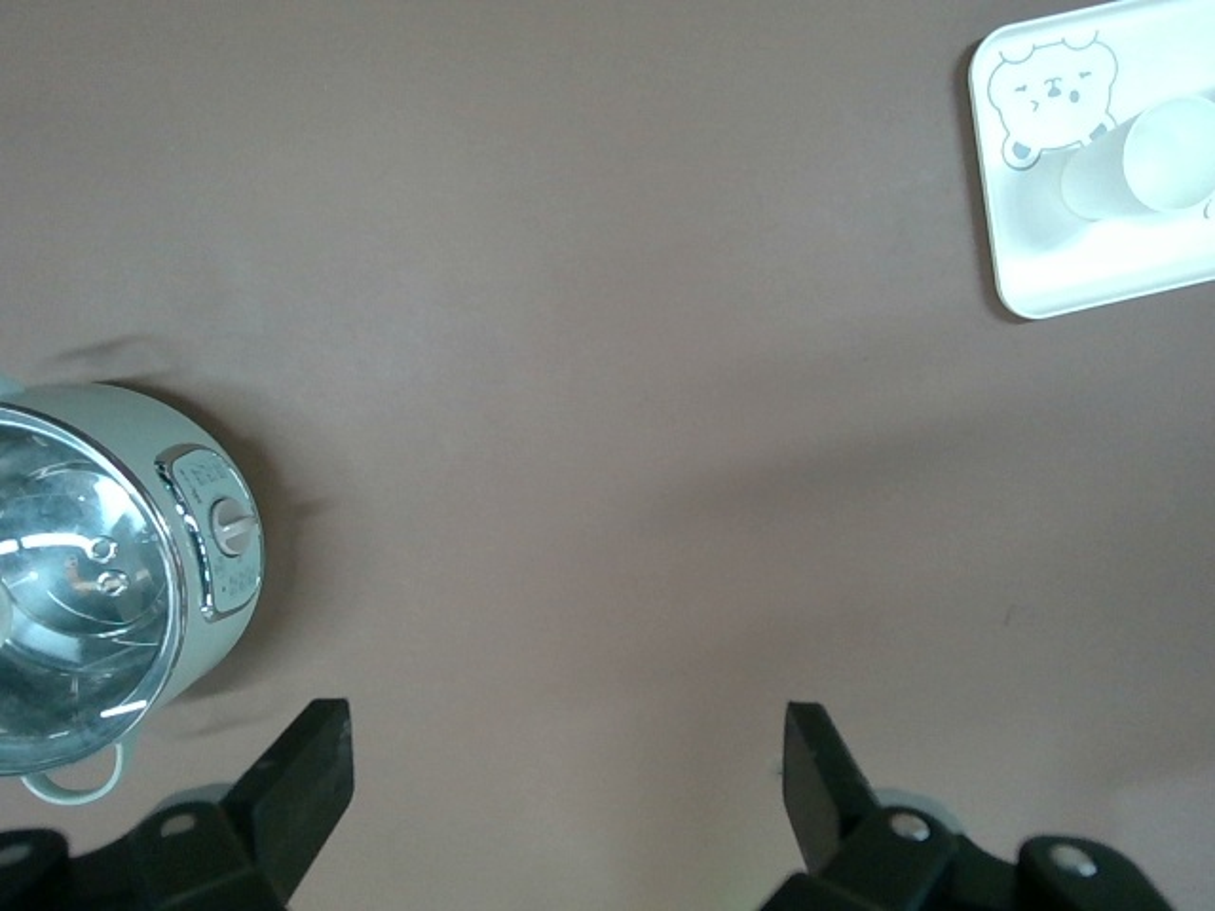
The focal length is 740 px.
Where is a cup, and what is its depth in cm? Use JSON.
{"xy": [1149, 166], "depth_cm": 50.1}
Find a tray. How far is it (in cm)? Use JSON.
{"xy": [1056, 80], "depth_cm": 56.4}
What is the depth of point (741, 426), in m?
0.593
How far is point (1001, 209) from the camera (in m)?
0.576
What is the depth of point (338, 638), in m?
0.602
